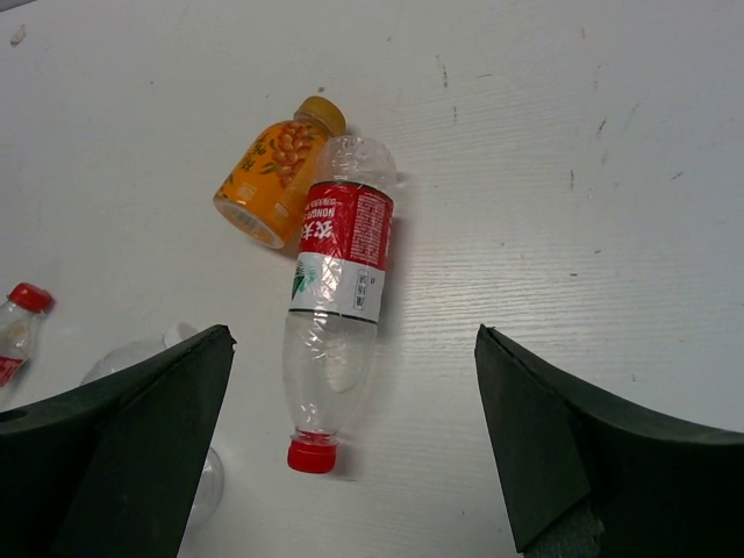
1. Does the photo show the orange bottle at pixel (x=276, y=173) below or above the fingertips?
above
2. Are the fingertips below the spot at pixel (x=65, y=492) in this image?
no
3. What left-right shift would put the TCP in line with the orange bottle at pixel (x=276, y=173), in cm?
left by 6.4 cm
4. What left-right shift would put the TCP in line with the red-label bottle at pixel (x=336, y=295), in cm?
left by 1.7 cm
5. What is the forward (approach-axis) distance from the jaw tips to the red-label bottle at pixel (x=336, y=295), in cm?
9.9 cm
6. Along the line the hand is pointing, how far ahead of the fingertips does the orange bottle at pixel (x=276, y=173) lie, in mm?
185 mm
